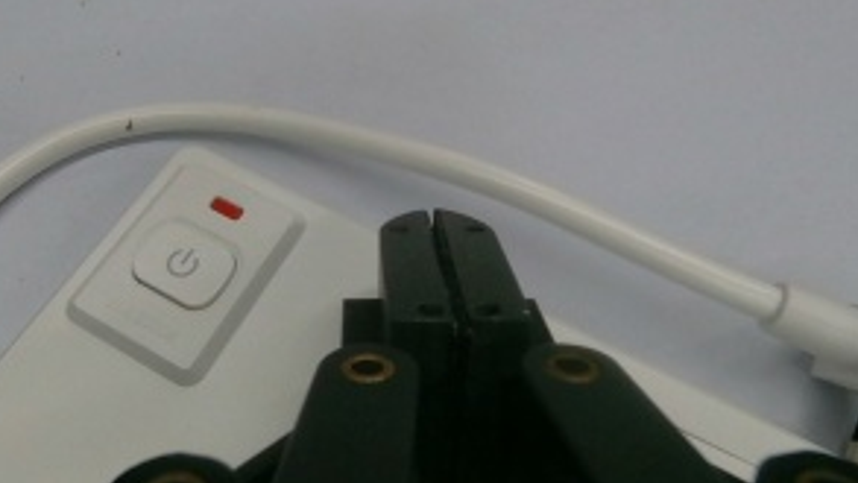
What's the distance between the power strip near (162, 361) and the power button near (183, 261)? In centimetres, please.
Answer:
1.9 cm.
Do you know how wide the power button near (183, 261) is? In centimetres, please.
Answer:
1.8 cm.
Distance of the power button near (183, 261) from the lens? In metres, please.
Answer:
0.117 m.
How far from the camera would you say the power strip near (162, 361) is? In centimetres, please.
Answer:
10.9 cm.
